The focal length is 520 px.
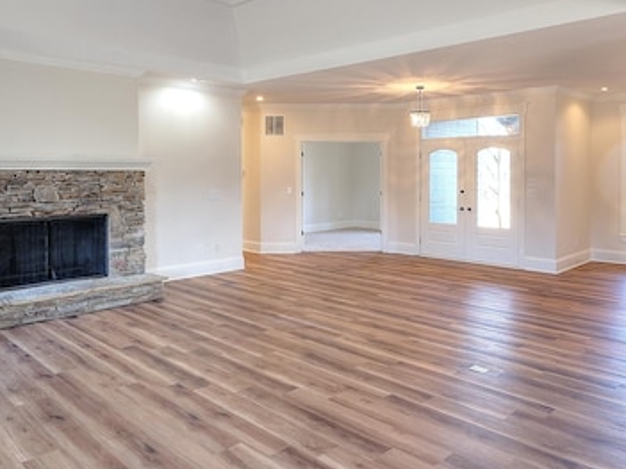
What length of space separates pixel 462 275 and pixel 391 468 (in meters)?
5.11

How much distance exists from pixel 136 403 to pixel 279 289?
330 centimetres

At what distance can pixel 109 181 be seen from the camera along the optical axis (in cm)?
641

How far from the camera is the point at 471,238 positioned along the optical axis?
338 inches

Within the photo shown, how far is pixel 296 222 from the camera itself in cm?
969

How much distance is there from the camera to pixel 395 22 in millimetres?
5077

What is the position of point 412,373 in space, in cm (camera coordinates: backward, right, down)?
(-390, 74, 100)

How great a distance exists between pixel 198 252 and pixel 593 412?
5655 mm

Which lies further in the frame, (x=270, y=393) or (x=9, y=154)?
(x=9, y=154)

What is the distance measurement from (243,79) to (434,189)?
392cm

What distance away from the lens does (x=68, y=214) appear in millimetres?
6161

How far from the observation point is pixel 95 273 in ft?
21.5

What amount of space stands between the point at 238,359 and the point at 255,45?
13.2 feet

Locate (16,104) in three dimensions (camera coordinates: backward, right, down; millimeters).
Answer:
(-5710, -3178, -1427)

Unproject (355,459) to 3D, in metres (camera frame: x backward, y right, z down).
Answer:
(-2.81, 0.23, 1.14)

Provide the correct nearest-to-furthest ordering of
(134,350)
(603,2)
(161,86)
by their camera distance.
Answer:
(603,2) → (134,350) → (161,86)

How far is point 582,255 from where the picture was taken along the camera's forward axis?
831 cm

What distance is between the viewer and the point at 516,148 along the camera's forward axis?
311 inches

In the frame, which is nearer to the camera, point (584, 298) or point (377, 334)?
point (377, 334)

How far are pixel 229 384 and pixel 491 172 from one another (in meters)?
6.03

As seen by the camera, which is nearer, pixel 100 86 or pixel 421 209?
pixel 100 86

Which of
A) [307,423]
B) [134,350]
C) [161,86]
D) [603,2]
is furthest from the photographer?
[161,86]

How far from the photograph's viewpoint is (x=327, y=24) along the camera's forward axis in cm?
551
